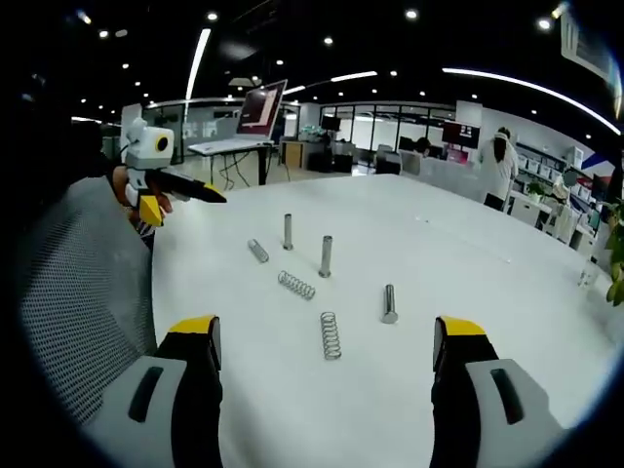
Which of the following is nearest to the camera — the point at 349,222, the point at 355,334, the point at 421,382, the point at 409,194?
the point at 421,382

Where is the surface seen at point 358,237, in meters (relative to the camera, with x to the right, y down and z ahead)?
(0.073, 0.014, 0.387)

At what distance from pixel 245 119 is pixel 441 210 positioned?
887 millimetres

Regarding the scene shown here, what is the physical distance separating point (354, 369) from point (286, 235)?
0.733 ft

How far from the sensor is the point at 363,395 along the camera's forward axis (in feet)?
0.41

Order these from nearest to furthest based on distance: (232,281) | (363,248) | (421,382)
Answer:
1. (421,382)
2. (232,281)
3. (363,248)

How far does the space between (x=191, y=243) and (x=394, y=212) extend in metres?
0.49

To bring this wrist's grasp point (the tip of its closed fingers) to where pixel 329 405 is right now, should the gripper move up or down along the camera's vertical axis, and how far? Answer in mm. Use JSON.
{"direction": "down", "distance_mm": 75}

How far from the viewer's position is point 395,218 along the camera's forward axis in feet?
1.62

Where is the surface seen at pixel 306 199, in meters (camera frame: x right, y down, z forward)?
(-0.038, -0.087, 0.581)

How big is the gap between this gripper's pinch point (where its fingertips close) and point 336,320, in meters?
0.09

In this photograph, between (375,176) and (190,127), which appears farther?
(190,127)

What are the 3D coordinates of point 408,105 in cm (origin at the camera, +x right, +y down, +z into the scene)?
(222.3, -314.0, 419.4)

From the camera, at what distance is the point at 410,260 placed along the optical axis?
0.32 meters

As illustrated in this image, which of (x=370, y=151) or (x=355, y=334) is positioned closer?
(x=355, y=334)

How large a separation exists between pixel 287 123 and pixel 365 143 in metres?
2.20

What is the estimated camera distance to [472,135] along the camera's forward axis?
2.62 metres

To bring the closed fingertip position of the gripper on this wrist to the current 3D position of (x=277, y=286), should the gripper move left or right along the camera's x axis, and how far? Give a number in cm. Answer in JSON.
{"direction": "left", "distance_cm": 5.7}

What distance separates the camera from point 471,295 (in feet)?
0.77

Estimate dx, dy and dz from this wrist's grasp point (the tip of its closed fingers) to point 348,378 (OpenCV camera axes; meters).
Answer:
(0.020, 0.065, 0.016)

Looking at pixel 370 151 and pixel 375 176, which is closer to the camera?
pixel 375 176

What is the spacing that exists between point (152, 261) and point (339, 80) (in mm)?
5727

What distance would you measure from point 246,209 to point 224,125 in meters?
5.39

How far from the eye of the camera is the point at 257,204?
517 mm

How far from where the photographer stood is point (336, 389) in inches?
5.21

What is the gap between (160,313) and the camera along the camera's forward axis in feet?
0.56

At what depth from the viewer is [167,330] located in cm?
15.6
